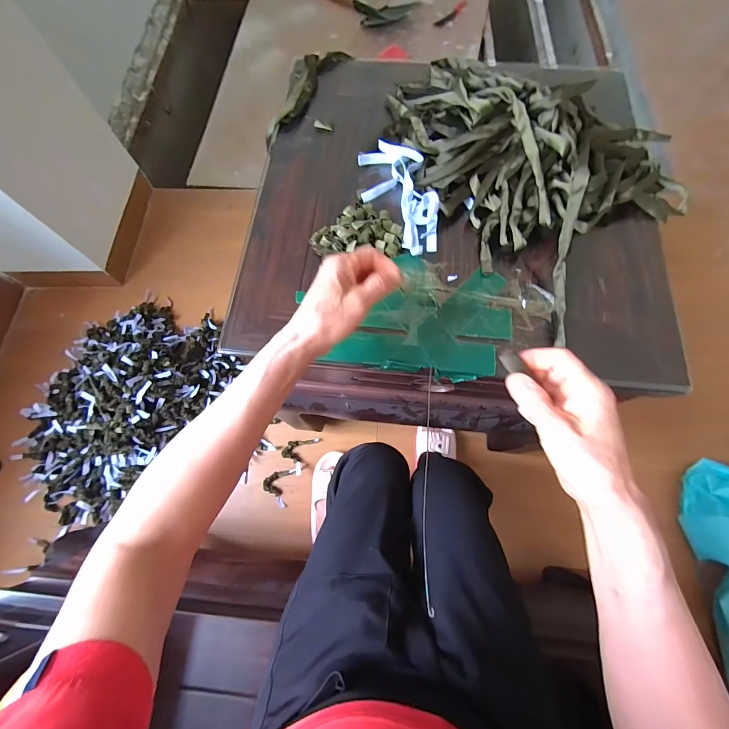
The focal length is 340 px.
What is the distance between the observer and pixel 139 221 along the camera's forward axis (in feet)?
3.808

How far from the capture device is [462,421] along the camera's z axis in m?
0.595

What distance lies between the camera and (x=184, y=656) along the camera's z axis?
472 mm

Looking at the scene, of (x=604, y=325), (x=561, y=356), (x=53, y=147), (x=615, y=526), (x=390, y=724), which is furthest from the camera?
(x=53, y=147)

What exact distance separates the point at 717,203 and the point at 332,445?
142.6 cm

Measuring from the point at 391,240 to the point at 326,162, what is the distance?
177 mm

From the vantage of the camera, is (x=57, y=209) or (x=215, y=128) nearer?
(x=57, y=209)

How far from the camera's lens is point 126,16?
4.612 ft

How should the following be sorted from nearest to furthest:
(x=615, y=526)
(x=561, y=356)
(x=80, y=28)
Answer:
1. (x=615, y=526)
2. (x=561, y=356)
3. (x=80, y=28)

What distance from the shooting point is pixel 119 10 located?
4.490 ft

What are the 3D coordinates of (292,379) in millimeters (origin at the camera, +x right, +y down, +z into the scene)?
(-64, 13, 301)

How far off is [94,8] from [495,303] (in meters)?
1.930

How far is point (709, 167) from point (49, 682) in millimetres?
1732

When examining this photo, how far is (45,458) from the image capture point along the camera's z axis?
91.9cm

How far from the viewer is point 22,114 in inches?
31.43

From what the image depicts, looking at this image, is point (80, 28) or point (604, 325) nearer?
point (604, 325)

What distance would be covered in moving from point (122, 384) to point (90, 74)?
131.0cm

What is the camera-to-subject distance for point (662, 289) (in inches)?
16.77

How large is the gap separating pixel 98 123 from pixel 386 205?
1048 mm

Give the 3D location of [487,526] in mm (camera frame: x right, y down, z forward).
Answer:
(178, 234, 485)

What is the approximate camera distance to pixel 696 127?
1.093 metres

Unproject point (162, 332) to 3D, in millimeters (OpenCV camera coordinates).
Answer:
(-622, -100, 1039)

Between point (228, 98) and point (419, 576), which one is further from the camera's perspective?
point (228, 98)
